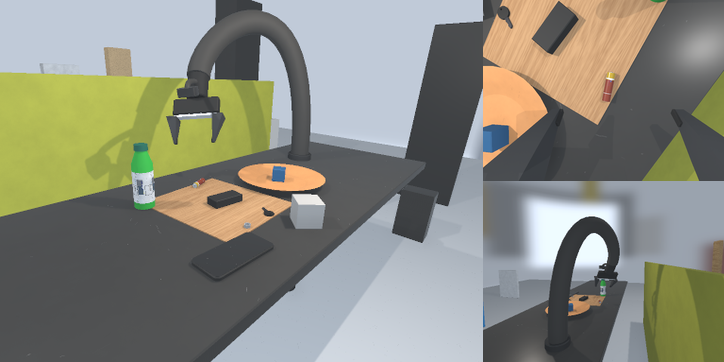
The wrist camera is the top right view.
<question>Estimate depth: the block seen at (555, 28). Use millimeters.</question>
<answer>Looks like 226 mm.</answer>
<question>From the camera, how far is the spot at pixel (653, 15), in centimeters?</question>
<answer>22.2 cm.</answer>
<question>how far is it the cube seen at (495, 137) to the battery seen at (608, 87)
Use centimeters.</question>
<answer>~22.2 cm</answer>
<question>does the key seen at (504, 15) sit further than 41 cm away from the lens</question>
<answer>no</answer>
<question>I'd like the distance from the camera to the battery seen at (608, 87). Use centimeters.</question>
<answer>Roughly 22.4 cm.</answer>
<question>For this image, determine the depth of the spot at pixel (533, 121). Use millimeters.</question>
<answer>It's 253 mm away.</answer>
